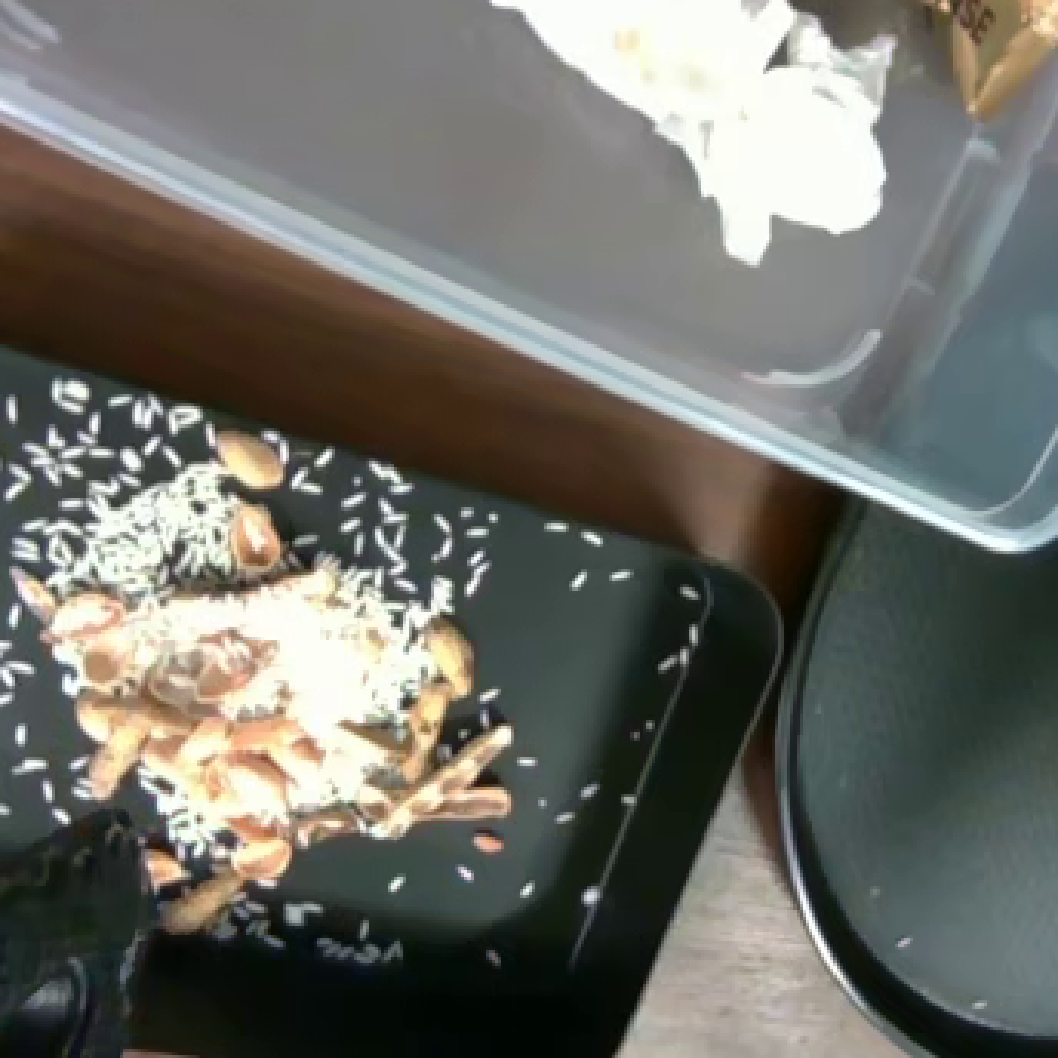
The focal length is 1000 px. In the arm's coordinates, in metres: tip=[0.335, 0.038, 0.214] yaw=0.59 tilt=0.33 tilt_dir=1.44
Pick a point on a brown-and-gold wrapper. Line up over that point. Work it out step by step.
Brown-and-gold wrapper: at (1013, 1)
Spot straight below the gripper: (478, 464)
Error right in the image ≈ 0.150 m
Error up in the image ≈ 0.136 m
Image right, in the arm's axes = (cos(yaw), sin(yaw)) = (cos(0.59), sin(0.59)) = (0.831, 0.556)
Image up, in the arm's axes = (-sin(yaw), cos(yaw)) = (-0.556, 0.831)
Move = error right × image right + error up × image up = 0.150 × (0.831, 0.556) + 0.136 × (-0.556, 0.831) = (0.049, 0.196) m
Goal = tip + move = (0.335, 0.038) + (0.049, 0.196) = (0.384, 0.234) m
Length of the move = √(0.049² + 0.196²) = 0.202 m
Lined up to begin with (within 0.02 m)? 0.202 ≥ 0.02, so no
